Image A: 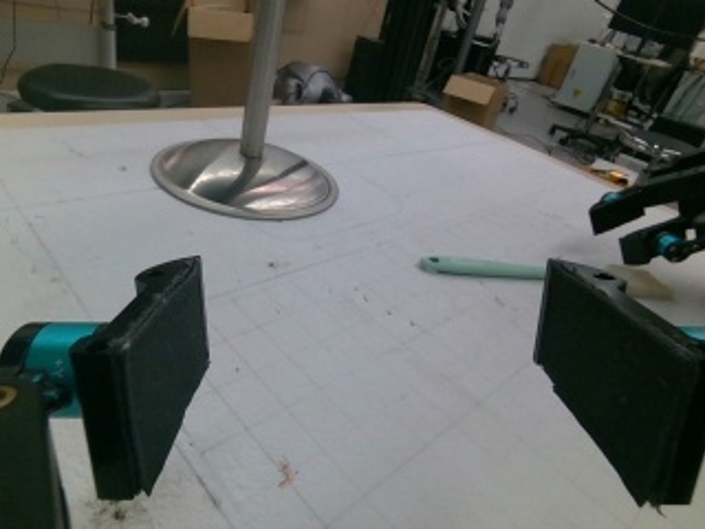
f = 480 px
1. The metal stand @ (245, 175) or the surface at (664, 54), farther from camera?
The surface at (664, 54).
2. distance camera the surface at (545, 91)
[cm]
387.3 centimetres.
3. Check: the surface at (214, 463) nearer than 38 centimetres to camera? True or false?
True.
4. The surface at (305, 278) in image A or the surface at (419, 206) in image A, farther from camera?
The surface at (419, 206) in image A.
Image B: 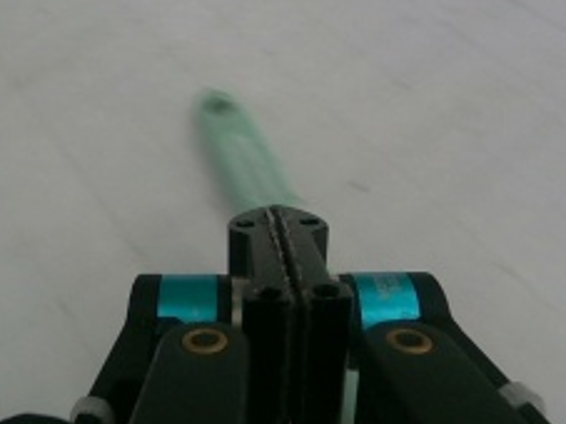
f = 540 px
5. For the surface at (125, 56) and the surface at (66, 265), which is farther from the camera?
The surface at (125, 56).
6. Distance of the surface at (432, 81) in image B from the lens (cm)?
17.2 centimetres.
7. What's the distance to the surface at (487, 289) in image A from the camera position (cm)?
31.8 centimetres.
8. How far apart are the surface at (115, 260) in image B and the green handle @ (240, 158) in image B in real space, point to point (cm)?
4.5 centimetres.
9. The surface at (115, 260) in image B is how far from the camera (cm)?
13.7 centimetres.
